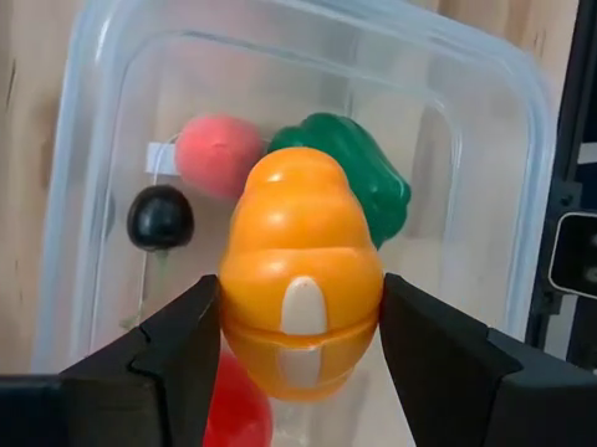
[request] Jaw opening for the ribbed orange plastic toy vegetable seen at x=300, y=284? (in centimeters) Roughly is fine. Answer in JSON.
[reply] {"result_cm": 4}
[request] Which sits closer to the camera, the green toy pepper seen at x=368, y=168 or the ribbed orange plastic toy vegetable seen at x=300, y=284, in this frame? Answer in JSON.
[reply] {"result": "ribbed orange plastic toy vegetable"}
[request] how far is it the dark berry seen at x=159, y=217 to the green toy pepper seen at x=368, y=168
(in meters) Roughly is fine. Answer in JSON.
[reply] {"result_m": 0.07}
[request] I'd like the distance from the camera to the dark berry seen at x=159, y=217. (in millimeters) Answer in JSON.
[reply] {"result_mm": 144}
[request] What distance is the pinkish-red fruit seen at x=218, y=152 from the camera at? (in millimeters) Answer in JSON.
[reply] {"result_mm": 141}
